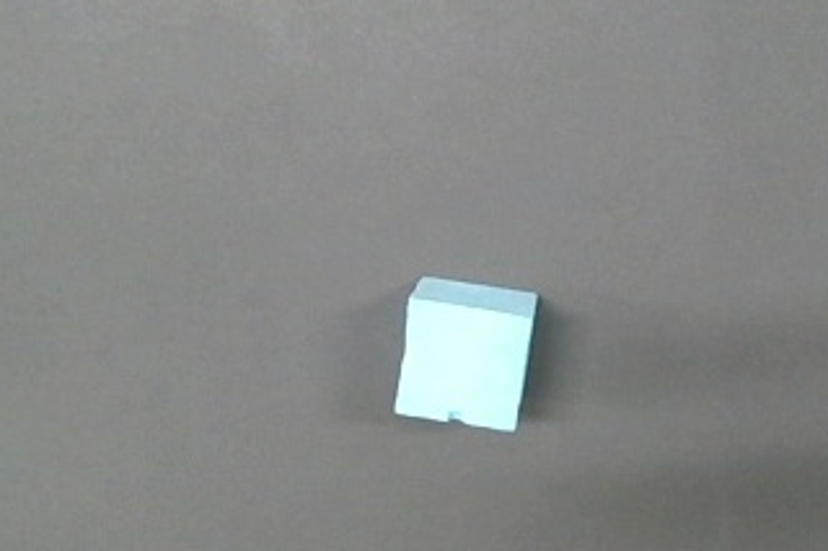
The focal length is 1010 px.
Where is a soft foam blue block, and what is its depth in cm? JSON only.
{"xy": [467, 332], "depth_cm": 48.6}
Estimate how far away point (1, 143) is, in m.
0.521
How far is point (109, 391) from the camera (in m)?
0.557
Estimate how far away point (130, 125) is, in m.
0.518
